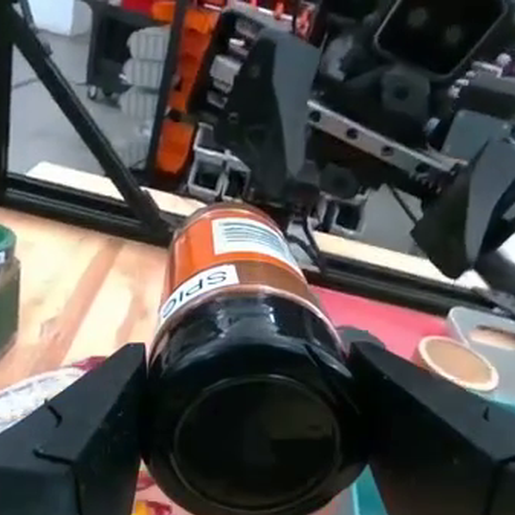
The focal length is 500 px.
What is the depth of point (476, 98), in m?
2.017
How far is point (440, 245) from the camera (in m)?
0.203
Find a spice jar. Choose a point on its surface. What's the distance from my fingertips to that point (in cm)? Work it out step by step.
Where the fingertips would meet: pixel (247, 362), depth ≈ 10.9 cm
Spice jar: pixel (234, 359), depth ≈ 8.4 cm
Ahead = object depth - fingertip depth = 8.4 - 10.9 = -2.5 cm
Right of the fingertips ≈ -0.5 cm
Down from the fingertips ≈ -0.5 cm
Straight-line distance = √(ahead² + right² + down²) = √((-2.5)² + (-0.5)² + (-0.5)²) = 2.6 cm
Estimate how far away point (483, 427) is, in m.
0.067
